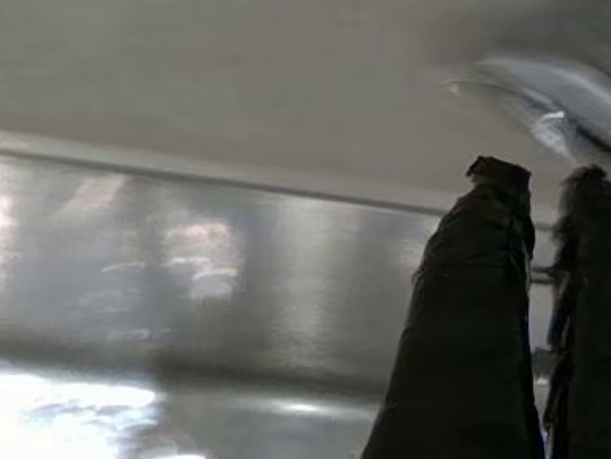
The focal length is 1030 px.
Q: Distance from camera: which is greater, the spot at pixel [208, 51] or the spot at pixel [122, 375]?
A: the spot at pixel [122, 375]
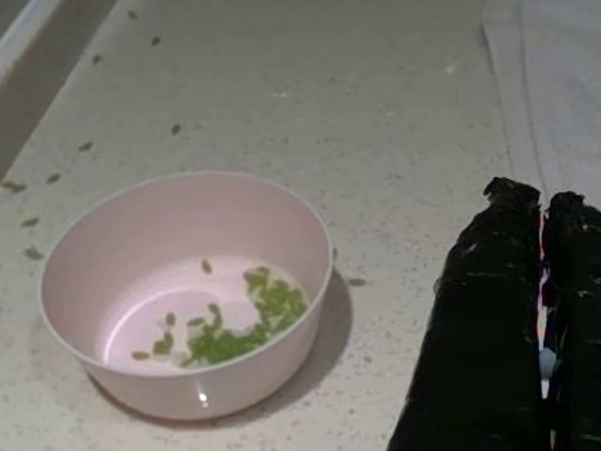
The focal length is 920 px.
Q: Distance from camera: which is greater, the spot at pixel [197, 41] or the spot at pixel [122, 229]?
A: the spot at pixel [197, 41]
